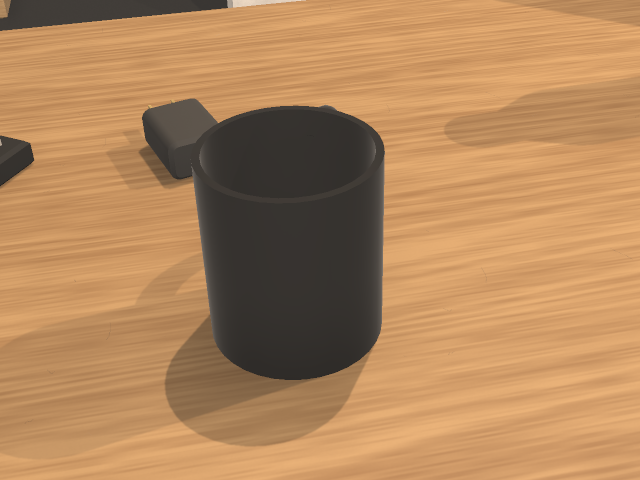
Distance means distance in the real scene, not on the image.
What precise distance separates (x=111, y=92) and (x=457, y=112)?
200mm

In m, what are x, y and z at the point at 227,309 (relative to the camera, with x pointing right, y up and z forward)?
(-0.033, -0.025, 0.326)

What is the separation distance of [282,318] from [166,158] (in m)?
0.157

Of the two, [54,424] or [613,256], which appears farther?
[613,256]

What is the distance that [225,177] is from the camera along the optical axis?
0.343m

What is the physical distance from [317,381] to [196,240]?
105 millimetres

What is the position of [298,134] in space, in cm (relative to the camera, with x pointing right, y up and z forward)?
(-0.8, 4.0, 34.7)

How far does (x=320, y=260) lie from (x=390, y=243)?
0.102m

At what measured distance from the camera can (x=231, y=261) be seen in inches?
12.21

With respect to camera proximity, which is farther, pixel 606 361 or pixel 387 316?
pixel 387 316

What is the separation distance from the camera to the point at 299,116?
34.2 cm

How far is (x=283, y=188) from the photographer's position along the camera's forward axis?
1.183 ft

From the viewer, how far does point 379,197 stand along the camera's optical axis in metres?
0.313

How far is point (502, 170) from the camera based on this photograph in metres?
0.449

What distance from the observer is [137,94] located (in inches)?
20.78

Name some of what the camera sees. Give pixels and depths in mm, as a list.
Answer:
- mug (292,251): 300 mm

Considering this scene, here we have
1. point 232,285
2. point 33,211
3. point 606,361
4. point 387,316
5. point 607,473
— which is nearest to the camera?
point 607,473

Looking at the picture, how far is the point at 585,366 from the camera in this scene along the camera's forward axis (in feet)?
1.100
